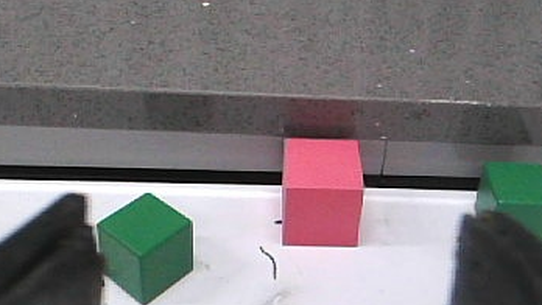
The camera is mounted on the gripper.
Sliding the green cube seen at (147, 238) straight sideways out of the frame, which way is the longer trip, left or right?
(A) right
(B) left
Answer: A
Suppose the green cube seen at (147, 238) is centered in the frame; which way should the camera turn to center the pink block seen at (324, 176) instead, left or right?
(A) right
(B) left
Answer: A
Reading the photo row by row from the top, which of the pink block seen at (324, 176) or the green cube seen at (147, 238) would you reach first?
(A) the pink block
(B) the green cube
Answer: A
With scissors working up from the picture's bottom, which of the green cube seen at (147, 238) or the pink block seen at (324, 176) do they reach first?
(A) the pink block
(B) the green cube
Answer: B
